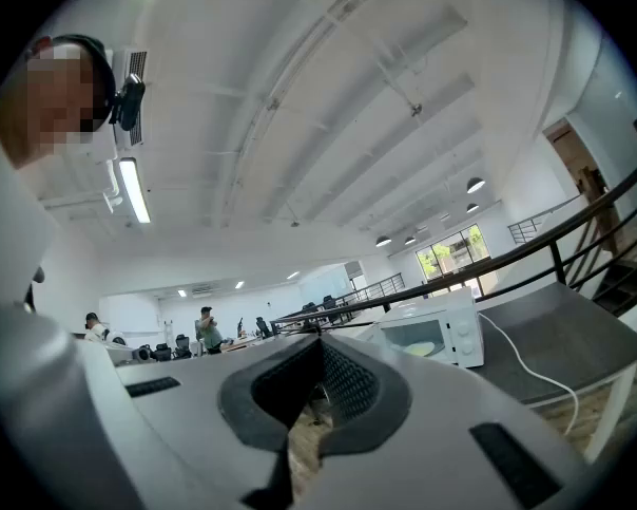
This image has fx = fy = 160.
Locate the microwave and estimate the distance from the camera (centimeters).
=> (437, 336), 66 cm
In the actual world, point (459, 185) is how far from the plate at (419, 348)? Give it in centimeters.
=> Around 701 cm, point to point.
